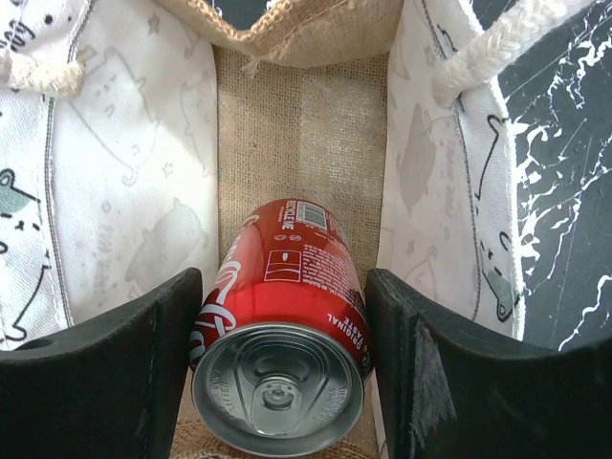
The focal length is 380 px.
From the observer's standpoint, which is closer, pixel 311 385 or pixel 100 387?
pixel 100 387

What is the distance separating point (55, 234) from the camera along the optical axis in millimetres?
158

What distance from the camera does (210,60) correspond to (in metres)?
0.236

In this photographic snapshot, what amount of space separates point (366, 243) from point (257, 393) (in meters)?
0.166

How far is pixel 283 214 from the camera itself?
175 millimetres

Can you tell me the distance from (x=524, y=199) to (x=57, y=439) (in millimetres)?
271

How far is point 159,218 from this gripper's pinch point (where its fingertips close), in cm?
11.1

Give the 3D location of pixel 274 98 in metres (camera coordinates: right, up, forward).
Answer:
(-0.022, 0.091, 0.253)

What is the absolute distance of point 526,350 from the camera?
0.068 m

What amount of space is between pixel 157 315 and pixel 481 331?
8.0 cm

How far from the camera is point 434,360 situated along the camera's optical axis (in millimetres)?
75

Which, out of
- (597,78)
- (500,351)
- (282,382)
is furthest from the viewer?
(597,78)

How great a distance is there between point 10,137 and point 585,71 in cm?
30.4

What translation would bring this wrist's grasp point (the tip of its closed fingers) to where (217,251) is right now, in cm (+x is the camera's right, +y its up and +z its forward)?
(-5.6, 0.4, 12.3)

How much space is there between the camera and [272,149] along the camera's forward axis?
26.1 cm

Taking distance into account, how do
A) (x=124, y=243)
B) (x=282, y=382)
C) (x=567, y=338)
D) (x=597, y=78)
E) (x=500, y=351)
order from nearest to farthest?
1. (x=500, y=351)
2. (x=282, y=382)
3. (x=124, y=243)
4. (x=597, y=78)
5. (x=567, y=338)

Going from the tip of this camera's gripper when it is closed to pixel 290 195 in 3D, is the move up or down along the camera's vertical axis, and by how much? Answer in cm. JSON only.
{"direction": "up", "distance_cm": 4.3}

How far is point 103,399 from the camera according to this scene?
0.071 m

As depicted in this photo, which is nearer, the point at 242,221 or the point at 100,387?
the point at 100,387

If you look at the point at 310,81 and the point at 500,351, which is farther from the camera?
the point at 310,81

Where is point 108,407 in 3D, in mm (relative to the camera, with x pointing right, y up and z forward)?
(-39, -34, 72)

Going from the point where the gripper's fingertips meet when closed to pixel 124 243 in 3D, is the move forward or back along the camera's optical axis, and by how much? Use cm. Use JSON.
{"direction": "forward", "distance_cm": 4.8}

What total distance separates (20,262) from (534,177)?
28.5 cm

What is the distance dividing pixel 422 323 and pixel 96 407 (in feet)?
0.229

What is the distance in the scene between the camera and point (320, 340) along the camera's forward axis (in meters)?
0.109

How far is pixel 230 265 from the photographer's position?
140 mm

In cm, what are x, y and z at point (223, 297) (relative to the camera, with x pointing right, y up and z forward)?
(-2.7, -2.1, 12.0)
